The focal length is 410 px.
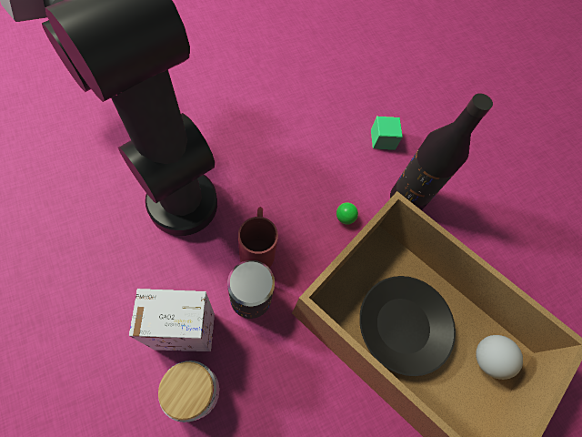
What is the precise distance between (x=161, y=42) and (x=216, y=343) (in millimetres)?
481

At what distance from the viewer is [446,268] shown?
2.471 feet

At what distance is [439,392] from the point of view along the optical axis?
69.7cm

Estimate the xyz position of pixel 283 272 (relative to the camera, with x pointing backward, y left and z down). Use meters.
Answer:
(-0.762, 0.014, 0.101)

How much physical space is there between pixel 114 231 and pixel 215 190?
0.205 m

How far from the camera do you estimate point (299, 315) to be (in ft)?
2.295

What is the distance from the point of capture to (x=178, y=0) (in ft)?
3.370

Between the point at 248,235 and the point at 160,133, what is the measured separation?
265mm

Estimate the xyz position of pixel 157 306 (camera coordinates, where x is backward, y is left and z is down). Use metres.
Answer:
(-0.561, 0.183, 0.121)

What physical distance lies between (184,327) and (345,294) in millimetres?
316

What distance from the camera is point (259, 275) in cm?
64.2

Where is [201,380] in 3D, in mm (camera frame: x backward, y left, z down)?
(-585, 128, 231)

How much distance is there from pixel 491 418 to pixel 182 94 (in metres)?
0.872

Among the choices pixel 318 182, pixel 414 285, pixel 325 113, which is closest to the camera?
pixel 414 285

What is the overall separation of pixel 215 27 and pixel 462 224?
73.7cm

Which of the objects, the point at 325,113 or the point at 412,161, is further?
the point at 325,113

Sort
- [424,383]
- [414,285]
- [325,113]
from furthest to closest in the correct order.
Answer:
[325,113] > [414,285] > [424,383]

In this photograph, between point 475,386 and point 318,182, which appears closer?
point 475,386

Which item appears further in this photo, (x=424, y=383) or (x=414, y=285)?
(x=414, y=285)

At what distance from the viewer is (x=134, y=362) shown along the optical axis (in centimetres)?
67.4

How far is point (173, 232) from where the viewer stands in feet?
2.477

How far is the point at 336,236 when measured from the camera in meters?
0.802

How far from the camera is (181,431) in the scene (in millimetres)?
640
